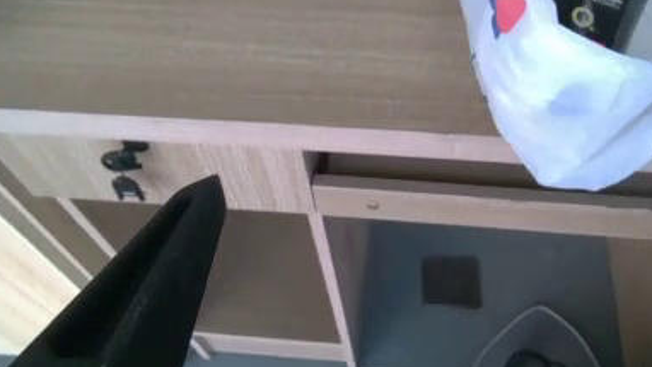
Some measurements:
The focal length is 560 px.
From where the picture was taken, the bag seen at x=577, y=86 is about 31.2 centimeters away.
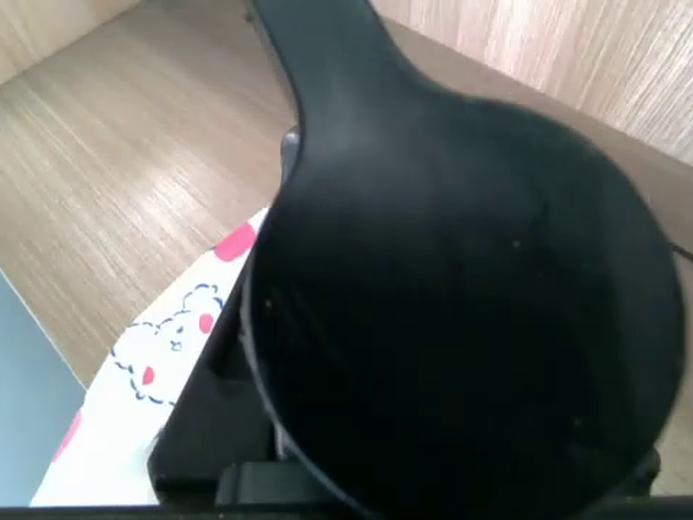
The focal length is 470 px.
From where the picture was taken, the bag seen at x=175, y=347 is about 24.2 centimeters away.
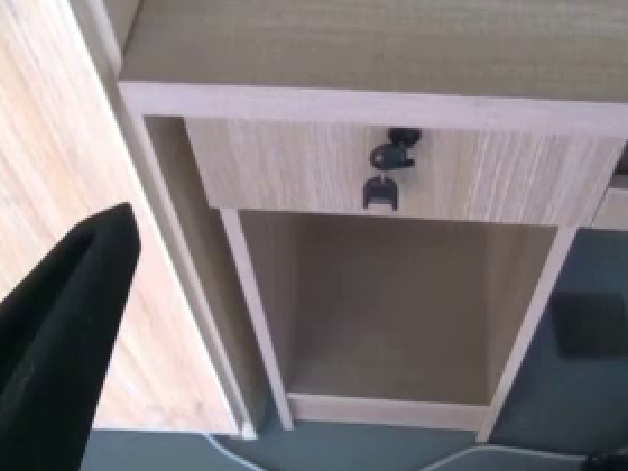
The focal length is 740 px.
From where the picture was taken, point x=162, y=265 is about 62.2 centimeters away.
